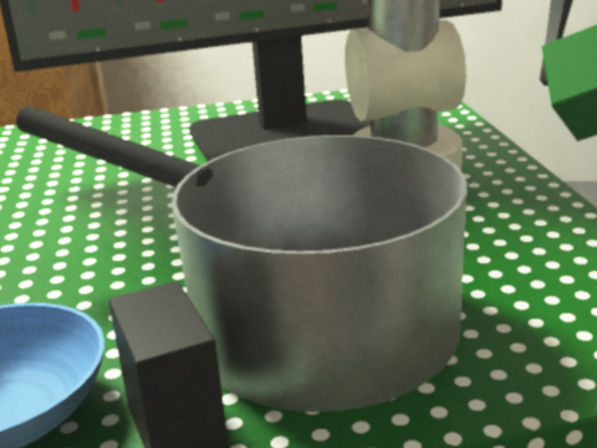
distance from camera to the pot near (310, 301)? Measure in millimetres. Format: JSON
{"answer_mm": 480}
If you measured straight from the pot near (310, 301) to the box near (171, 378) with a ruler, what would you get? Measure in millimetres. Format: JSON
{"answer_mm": 91}
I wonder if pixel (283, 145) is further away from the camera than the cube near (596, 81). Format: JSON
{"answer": true}
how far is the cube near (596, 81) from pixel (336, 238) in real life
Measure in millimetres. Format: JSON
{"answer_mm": 287}
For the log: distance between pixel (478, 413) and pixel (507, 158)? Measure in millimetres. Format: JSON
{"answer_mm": 437}
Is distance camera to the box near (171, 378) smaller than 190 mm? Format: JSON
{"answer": false}
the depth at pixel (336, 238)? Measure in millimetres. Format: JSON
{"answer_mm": 677}
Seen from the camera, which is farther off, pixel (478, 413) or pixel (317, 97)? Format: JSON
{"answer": "pixel (317, 97)"}
